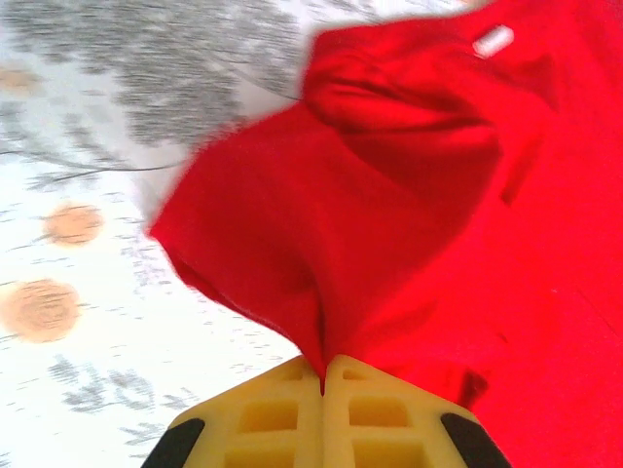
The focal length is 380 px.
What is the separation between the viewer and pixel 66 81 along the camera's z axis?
0.169 meters

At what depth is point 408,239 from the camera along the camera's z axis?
0.206 m

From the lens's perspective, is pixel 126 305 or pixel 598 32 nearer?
pixel 126 305

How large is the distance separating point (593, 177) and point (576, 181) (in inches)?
0.64

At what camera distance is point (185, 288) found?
184mm

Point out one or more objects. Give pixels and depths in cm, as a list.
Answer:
- red cloth (419,215): 21.1 cm
- small white label (492,41): 24.8 cm

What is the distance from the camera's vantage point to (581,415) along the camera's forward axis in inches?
10.27

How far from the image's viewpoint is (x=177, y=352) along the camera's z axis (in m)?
0.182

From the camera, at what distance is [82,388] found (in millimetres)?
167

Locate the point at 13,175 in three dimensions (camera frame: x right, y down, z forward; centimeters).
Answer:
(-13.0, -2.5, 16.1)

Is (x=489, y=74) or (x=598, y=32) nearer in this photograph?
(x=489, y=74)

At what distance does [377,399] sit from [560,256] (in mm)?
249

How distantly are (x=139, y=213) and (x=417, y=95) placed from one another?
0.552 ft

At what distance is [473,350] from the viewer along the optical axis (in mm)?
228

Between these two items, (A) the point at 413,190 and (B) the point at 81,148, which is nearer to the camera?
(B) the point at 81,148

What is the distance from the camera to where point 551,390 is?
0.254m

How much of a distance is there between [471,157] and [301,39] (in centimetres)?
12.0

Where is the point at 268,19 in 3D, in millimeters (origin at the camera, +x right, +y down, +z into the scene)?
(-25, -116, 203)
